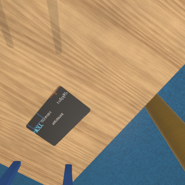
How far should the hand move laterally to line up with the card?

Right by 0.7cm

Compute the distance along the gripper's forward axis from the finger tips to the card.

7.0cm

The card - up or down from the tool axis in the wrist image?

Up

